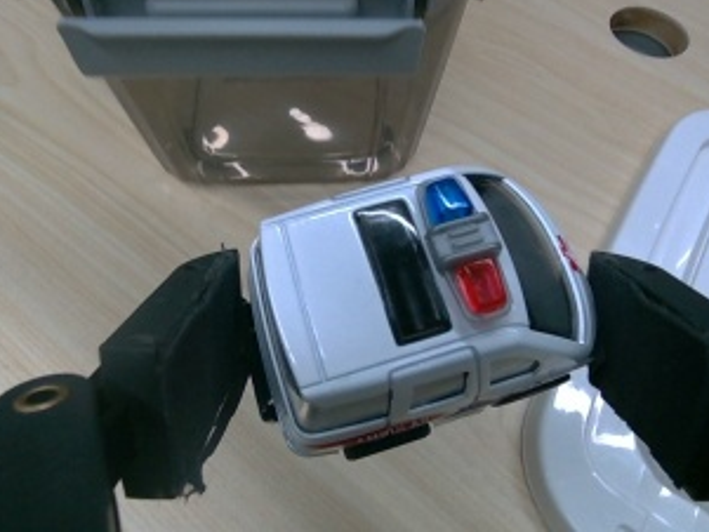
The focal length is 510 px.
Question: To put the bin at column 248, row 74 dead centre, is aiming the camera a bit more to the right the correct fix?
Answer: no

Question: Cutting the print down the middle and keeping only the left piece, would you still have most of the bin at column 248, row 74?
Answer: yes

